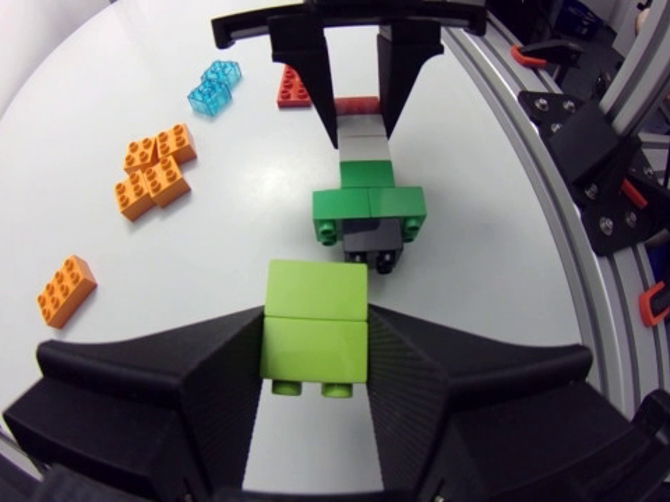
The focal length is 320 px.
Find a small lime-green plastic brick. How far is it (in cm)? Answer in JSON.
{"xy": [316, 287], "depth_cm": 10.0}
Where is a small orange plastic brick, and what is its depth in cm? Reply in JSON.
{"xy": [70, 286], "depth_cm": 20.5}
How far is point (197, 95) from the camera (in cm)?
28.2
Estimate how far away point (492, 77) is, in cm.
24.9
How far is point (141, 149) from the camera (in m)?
0.259
